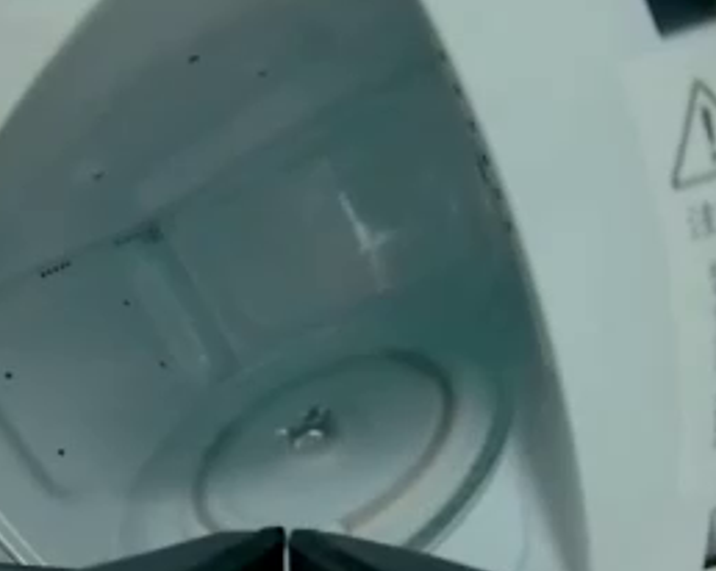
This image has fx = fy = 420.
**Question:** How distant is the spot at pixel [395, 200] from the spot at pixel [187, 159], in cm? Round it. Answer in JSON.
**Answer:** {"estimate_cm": 16}

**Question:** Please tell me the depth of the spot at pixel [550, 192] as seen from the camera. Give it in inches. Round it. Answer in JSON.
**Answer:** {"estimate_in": 2}

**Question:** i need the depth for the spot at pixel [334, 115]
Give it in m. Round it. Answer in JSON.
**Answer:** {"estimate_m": 0.30}

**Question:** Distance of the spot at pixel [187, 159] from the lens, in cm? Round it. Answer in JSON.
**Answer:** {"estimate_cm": 27}

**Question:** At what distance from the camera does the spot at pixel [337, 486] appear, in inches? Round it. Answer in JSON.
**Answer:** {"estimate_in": 8}

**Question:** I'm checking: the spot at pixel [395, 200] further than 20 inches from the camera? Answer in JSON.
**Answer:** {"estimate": false}

